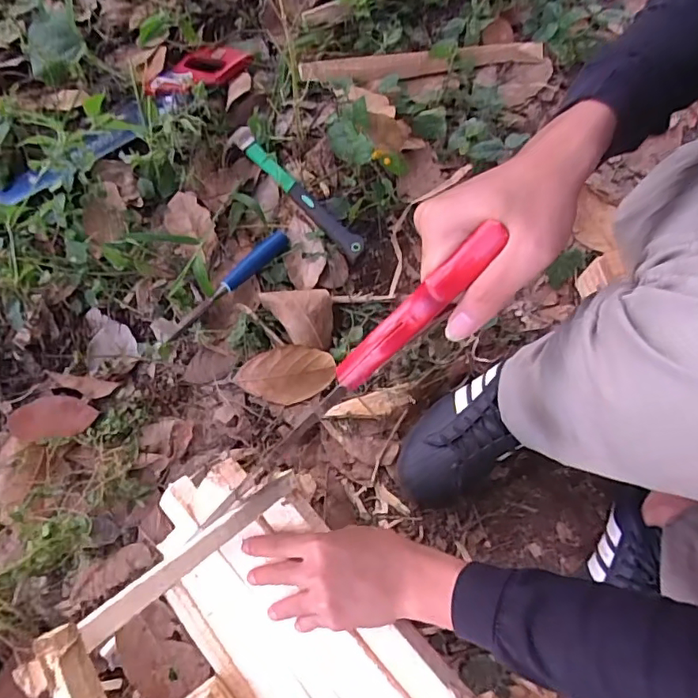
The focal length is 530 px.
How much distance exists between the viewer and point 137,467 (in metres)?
0.638

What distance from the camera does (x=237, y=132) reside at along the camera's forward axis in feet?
2.414

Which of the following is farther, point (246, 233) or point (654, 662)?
point (246, 233)

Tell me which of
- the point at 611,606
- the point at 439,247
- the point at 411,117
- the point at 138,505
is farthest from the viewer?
the point at 411,117

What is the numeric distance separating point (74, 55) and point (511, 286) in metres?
0.724

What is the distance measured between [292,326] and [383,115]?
298 mm

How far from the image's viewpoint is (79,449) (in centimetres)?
64.2

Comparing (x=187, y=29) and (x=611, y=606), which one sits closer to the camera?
(x=611, y=606)

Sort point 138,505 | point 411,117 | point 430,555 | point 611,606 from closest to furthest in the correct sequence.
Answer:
point 611,606 → point 430,555 → point 138,505 → point 411,117

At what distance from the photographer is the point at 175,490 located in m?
0.549

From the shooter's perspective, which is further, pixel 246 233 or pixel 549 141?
pixel 246 233

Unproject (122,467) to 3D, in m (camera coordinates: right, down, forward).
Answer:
(-0.263, 0.137, 0.621)

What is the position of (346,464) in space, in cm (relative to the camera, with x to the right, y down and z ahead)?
(-0.3, 14.2, 66.4)

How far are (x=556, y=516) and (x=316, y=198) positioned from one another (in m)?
0.513

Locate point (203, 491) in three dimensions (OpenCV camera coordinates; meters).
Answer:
(-0.140, 0.136, 0.514)

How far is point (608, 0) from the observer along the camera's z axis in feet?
2.609

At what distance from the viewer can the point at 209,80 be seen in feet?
2.458

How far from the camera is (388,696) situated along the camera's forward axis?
1.628 ft

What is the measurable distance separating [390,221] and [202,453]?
1.300ft

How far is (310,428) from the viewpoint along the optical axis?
67.2 centimetres

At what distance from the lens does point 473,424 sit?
620 mm

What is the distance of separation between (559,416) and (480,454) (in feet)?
0.954

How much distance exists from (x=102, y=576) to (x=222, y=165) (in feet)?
1.745
